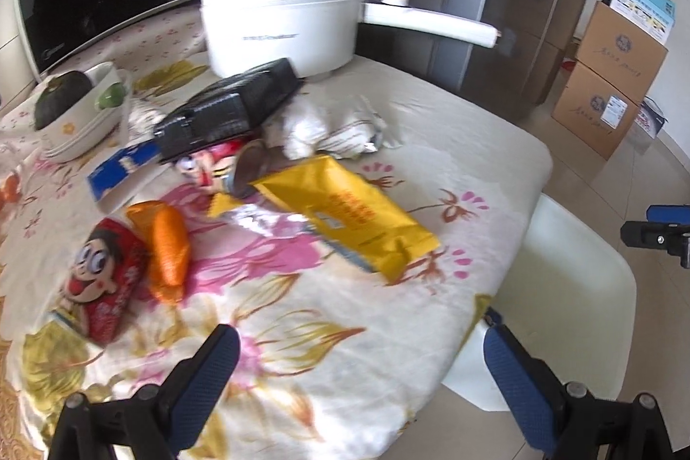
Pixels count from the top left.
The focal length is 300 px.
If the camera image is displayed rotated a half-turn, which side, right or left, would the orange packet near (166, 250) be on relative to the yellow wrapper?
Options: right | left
right
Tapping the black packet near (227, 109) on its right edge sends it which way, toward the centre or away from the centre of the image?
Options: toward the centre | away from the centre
away from the centre
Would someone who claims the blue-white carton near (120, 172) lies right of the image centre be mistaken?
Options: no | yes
yes
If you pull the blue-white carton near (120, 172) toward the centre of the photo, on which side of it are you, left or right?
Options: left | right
right
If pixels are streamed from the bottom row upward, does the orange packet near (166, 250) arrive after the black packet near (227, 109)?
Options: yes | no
no
